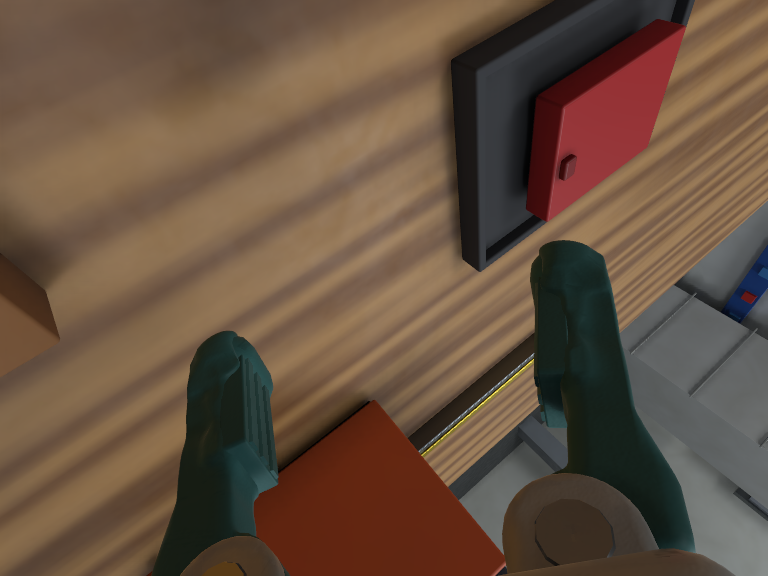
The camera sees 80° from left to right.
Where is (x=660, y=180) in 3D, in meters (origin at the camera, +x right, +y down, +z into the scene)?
(0.340, -0.132, 0.565)

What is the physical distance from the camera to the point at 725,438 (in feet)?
10.230

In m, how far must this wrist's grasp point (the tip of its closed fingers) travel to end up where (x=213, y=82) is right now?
0.135

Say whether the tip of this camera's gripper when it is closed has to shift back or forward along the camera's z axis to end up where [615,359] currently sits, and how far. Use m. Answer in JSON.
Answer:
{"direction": "back", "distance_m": 0.042}

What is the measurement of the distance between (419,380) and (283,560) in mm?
203

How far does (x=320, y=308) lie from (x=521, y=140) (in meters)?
0.182

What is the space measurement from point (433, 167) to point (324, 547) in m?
0.291

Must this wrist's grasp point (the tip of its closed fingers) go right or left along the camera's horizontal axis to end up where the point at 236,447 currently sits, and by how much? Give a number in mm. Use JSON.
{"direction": "left", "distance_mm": 31}

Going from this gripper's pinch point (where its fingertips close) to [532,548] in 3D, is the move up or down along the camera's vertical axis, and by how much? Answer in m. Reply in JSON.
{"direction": "down", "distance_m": 0.024}

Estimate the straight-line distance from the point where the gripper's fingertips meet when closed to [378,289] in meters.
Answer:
0.218

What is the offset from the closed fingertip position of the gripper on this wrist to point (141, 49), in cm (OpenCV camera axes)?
(-9.0, -9.5, 4.5)

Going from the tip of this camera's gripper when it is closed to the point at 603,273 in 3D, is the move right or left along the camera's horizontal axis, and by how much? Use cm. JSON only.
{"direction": "right", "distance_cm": 4.4}

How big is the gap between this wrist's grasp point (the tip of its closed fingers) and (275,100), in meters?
0.137

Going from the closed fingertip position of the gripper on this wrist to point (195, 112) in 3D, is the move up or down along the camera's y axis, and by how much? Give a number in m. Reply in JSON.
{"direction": "up", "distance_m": 0.081}

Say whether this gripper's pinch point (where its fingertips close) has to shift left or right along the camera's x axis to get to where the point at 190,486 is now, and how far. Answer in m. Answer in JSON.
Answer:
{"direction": "left", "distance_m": 0.038}

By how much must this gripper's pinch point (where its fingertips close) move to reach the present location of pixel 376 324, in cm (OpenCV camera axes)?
(-0.8, 2.1, 24.4)

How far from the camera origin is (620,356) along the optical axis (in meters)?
0.081

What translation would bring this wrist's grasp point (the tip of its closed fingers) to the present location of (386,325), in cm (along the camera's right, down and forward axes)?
(0.0, 2.2, 25.4)

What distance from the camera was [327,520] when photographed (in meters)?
0.362

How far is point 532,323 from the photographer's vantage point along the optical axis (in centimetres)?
58.3
